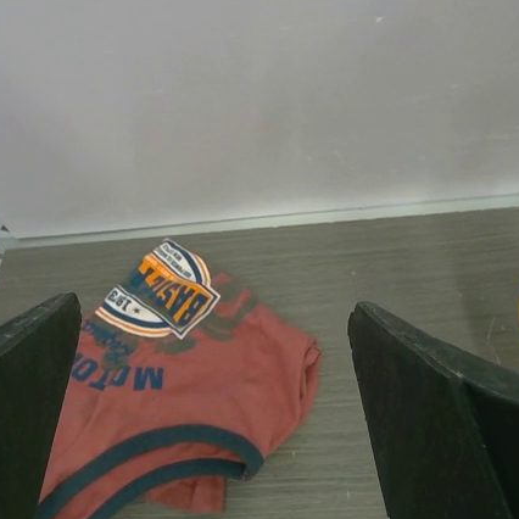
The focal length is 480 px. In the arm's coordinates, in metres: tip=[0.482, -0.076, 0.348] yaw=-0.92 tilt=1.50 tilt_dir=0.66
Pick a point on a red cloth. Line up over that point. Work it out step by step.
Red cloth: pixel (191, 383)
Going straight down, the gripper lands at: (263, 486)
Gap right in the picture ≈ -0.063 m
Gap up in the picture ≈ 0.088 m
Picture right, in the arm's axes = (cos(yaw), sin(yaw)) = (cos(-0.92), sin(-0.92)) = (0.606, -0.796)
Picture up, in the arm's axes = (-sin(yaw), cos(yaw)) = (0.796, 0.606)
Move = gap right * picture right + gap up * picture up = -0.063 * (0.606, -0.796) + 0.088 * (0.796, 0.606) = (0.032, 0.103) m
New position = tip + move = (0.482, -0.076) + (0.032, 0.103) = (0.514, 0.027) m
Length of the move = sqrt(0.032^2 + 0.103^2) = 0.108 m
Lined up before moving (within 0.02 m)? 0.108 >= 0.02, so no
